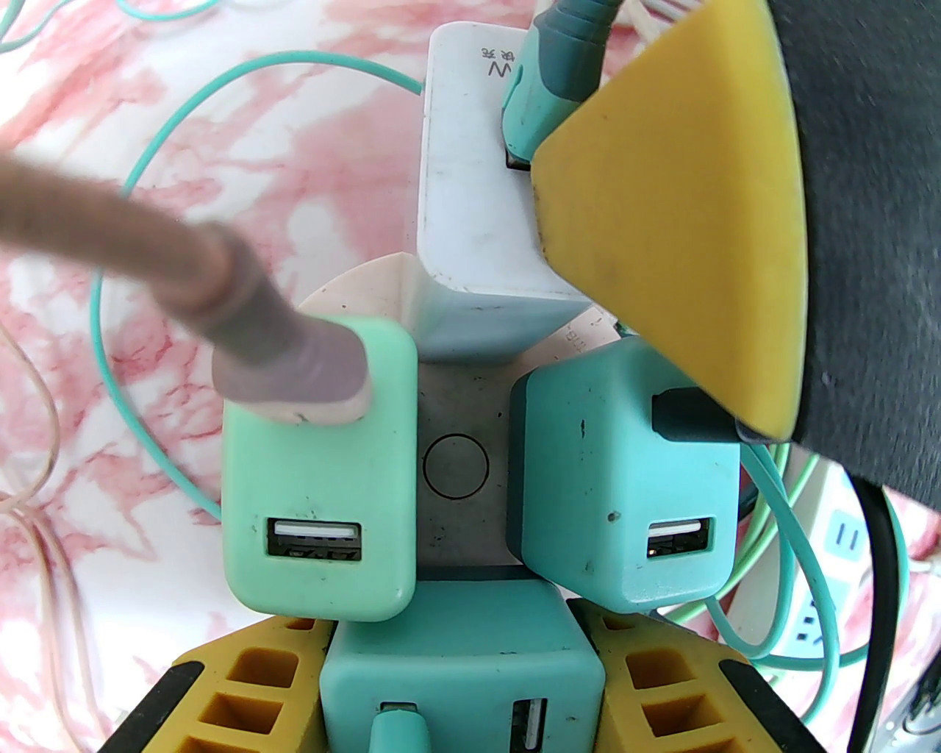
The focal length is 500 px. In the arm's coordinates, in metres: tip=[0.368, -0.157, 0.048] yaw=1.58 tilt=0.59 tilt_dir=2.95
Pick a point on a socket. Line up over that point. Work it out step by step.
Socket: at (456, 462)
Going straight down, the gripper lands at: (430, 607)
Error right in the image ≈ 0.005 m
Error up in the image ≈ 0.030 m
Image right, in the arm's axes = (cos(yaw), sin(yaw)) = (cos(1.58), sin(1.58)) = (-0.009, 1.000)
Image up, in the arm's axes = (-sin(yaw), cos(yaw)) = (-1.000, -0.009)
Move = error right · image right + error up · image up = 0.005 · (-0.009, 1.000) + 0.030 · (-1.000, -0.009) = (-0.030, 0.005) m
New position = tip + move = (0.368, -0.157) + (-0.030, 0.005) = (0.338, -0.152) m
Length of the move = √((-0.030)² + 0.005²) = 0.030 m
Lined up to begin with (within 0.02 m)? 0.030 ≥ 0.02, so no
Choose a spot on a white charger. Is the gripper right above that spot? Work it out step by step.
White charger: at (478, 183)
Going straight down, the gripper lands at: (430, 607)
Error right in the image ≈ 0.001 m
Error up in the image ≈ 0.067 m
Image right, in the arm's axes = (cos(yaw), sin(yaw)) = (cos(1.58), sin(1.58)) = (-0.009, 1.000)
Image up, in the arm's axes = (-sin(yaw), cos(yaw)) = (-1.000, -0.009)
Move = error right · image right + error up · image up = 0.001 · (-0.009, 1.000) + 0.067 · (-1.000, -0.009) = (-0.067, 0.000) m
New position = tip + move = (0.368, -0.157) + (-0.067, 0.000) = (0.301, -0.157) m
Length of the move = √((-0.067)² + 0.000²) = 0.067 m
Lined up (within 0.02 m)? 0.067 ≥ 0.02, so no
